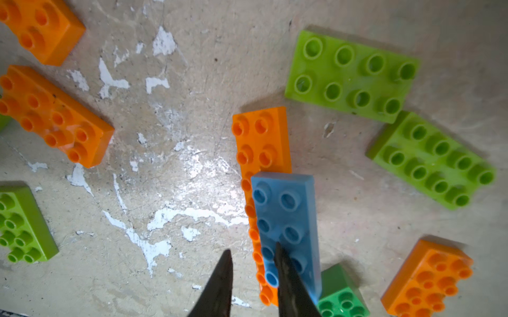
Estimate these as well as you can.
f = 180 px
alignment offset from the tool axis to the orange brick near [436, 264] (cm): right by 12.5, then down by 2.8
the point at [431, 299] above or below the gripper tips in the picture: below
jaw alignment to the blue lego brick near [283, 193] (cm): right by 1.3, then up by 3.8
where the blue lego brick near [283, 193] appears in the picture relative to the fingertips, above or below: above
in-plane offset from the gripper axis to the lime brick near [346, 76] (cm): right by 4.9, then up by 8.2
